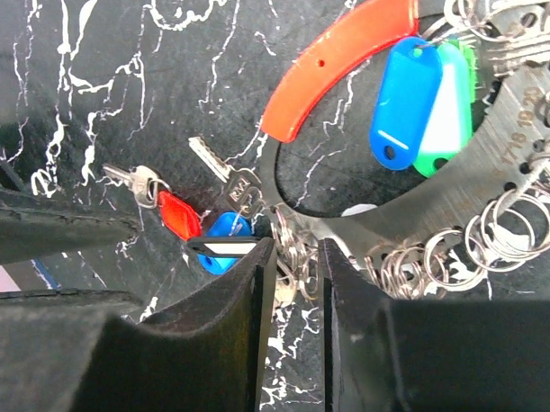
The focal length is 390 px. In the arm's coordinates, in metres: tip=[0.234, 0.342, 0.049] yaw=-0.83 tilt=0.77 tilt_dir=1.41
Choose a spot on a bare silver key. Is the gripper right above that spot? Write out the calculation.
Bare silver key: at (243, 184)
Where the gripper would land: (333, 221)
Gap right in the picture ≈ -0.049 m
Gap up in the picture ≈ 0.011 m
Picture right, in the arm's axes = (cos(yaw), sin(yaw)) = (cos(-0.83), sin(-0.83)) = (0.675, -0.738)
Picture up, in the arm's axes = (-sin(yaw), cos(yaw)) = (0.738, 0.675)
Move = gap right · picture right + gap up · picture up = -0.049 · (0.675, -0.738) + 0.011 · (0.738, 0.675) = (-0.025, 0.044) m
Goal = tip + move = (0.234, 0.342) + (-0.025, 0.044) = (0.209, 0.386) m
Distance to move = √((-0.025)² + 0.044²) = 0.051 m
Lined up (within 0.02 m)? 0.051 ≥ 0.02, so no
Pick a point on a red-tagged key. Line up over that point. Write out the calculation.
Red-tagged key: at (180, 218)
Where the gripper would land: (333, 221)
Gap right in the picture ≈ -0.089 m
Gap up in the picture ≈ -0.011 m
Picture right, in the arm's axes = (cos(yaw), sin(yaw)) = (cos(-0.83), sin(-0.83)) = (0.675, -0.738)
Picture up, in the arm's axes = (-sin(yaw), cos(yaw)) = (0.738, 0.675)
Move = gap right · picture right + gap up · picture up = -0.089 · (0.675, -0.738) + (-0.011) · (0.738, 0.675) = (-0.068, 0.058) m
Goal = tip + move = (0.234, 0.342) + (-0.068, 0.058) = (0.166, 0.400) m
Distance to move = √((-0.068)² + 0.058²) = 0.089 m
Already lined up (within 0.02 m)? 0.089 ≥ 0.02, so no
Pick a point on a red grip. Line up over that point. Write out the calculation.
Red grip: at (382, 21)
Where the gripper would land: (333, 221)
Gap right in the picture ≈ 0.022 m
Gap up in the picture ≈ 0.080 m
Picture right, in the arm's axes = (cos(yaw), sin(yaw)) = (cos(-0.83), sin(-0.83)) = (0.675, -0.738)
Picture up, in the arm's axes = (-sin(yaw), cos(yaw)) = (0.738, 0.675)
Move = gap right · picture right + gap up · picture up = 0.022 · (0.675, -0.738) + 0.080 · (0.738, 0.675) = (0.074, 0.038) m
Goal = tip + move = (0.234, 0.342) + (0.074, 0.038) = (0.308, 0.380) m
Distance to move = √(0.074² + 0.038²) = 0.083 m
Already lined up (within 0.02 m)? 0.083 ≥ 0.02, so no
